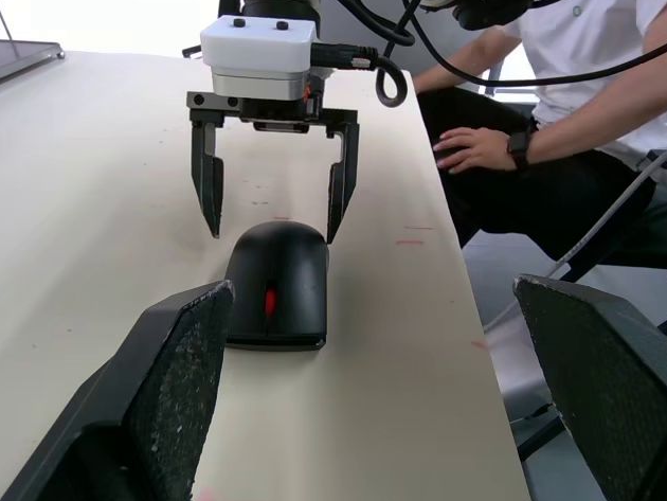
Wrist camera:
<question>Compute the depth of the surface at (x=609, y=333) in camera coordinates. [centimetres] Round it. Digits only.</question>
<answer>7</answer>
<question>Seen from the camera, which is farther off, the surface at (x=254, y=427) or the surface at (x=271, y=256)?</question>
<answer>surface at (x=271, y=256)</answer>
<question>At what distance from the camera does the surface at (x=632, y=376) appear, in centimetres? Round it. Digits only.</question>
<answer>6</answer>
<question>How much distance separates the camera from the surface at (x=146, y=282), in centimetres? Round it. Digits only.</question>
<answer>26</answer>
